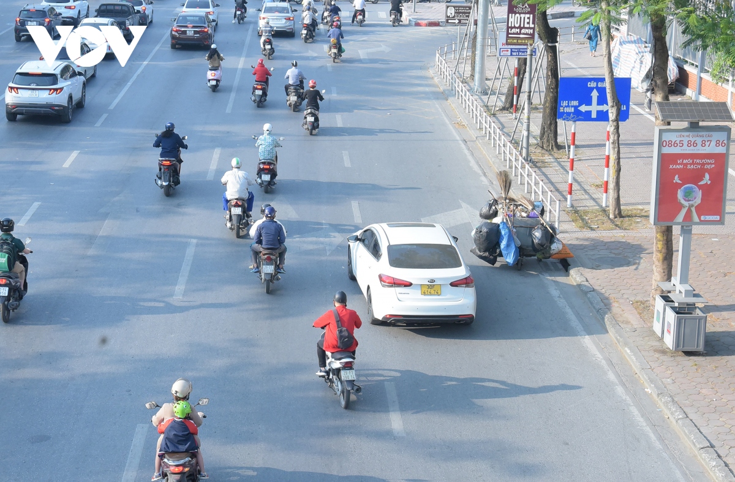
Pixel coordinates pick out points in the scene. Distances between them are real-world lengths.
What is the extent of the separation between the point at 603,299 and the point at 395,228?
3631mm

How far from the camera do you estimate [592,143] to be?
24516 millimetres

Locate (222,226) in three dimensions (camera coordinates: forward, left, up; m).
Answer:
(17.41, 3.00, 0.29)

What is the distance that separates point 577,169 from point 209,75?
46.8ft

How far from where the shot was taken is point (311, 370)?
1152 centimetres

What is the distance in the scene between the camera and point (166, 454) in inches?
320

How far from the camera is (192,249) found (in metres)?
16.1

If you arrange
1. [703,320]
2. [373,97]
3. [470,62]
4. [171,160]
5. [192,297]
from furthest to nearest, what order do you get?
[470,62] > [373,97] > [171,160] > [192,297] > [703,320]

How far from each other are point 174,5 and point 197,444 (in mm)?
50808

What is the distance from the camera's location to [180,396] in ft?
26.6

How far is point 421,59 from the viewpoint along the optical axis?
39.2 m

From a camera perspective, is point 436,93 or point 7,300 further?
point 436,93

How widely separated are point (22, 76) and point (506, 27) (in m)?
14.0

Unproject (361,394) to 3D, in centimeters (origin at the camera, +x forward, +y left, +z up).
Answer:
(1084, 7, -197)

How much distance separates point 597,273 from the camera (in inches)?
594

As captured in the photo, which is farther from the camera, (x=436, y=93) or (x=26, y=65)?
(x=436, y=93)

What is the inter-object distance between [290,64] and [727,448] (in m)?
30.1

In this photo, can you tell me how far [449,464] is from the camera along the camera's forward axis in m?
9.23

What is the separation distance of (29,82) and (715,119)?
1985 cm

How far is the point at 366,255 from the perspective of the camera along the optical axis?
45.4 feet

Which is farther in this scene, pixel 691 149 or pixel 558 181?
pixel 558 181

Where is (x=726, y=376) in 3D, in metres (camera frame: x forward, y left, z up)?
(11.13, -4.75, -1.80)

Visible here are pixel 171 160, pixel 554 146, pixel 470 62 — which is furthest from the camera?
pixel 470 62
